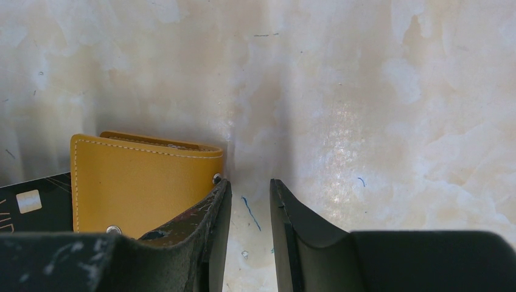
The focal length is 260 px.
1. Suppose the picture is rotated 270 degrees counterclockwise. Is the card holder at column 142, row 176 then in the bottom or top half?
top
2. Would it be wrong to say the gripper is to the right of the dark credit card at column 34, row 200 in the wrist camera image?
no
3. Want the card holder at column 142, row 176 closer to the image centre? Push it from which side, left or right?
left
4. If the camera panned left, would the dark credit card at column 34, row 200's distance from the centre of the view grow?
no
